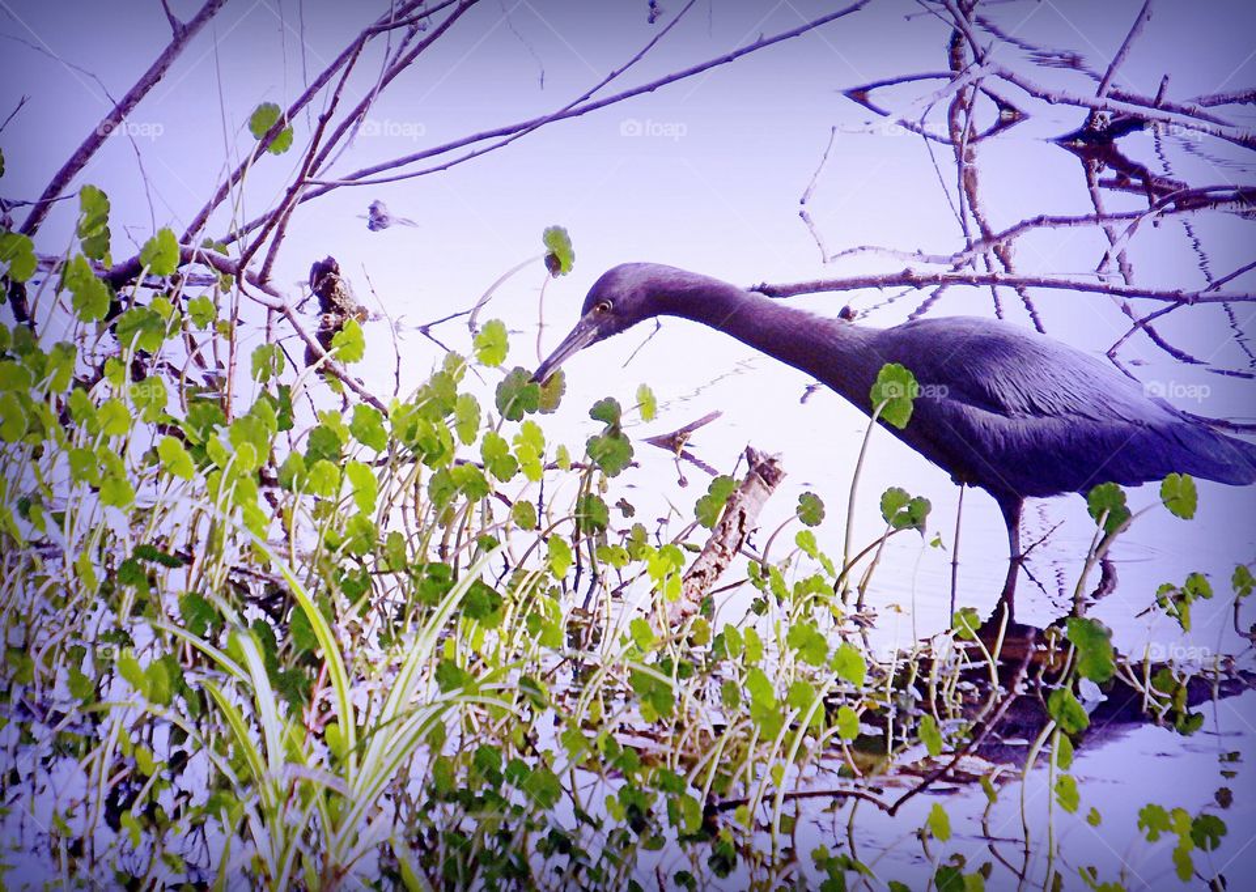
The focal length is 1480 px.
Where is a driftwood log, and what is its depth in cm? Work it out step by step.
Location: (729, 531)
Edges: (675, 624), (772, 455)
Apparent size = sqrt((772 - 675)**2 + (624 - 455)**2) = 195 px
Real size ~ 14.0 cm
Distance = focal length * real size / apparent size = 1480 * 14.0 / 195 = 106.3 cm
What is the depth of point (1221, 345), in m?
1.009
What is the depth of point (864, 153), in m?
1.025
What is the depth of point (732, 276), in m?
1.057
